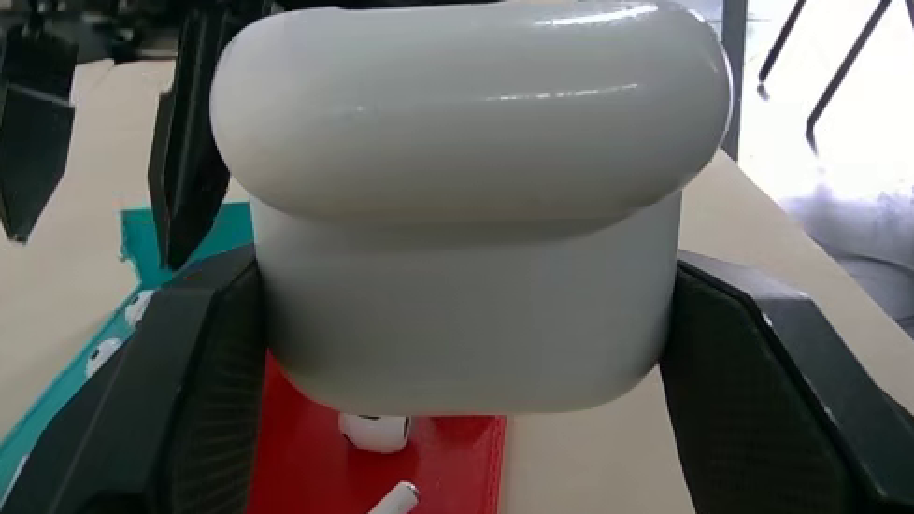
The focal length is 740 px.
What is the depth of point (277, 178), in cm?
7.5
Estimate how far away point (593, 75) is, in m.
0.071
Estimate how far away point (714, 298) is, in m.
0.080
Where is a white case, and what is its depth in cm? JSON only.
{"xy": [468, 212], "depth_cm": 7.5}
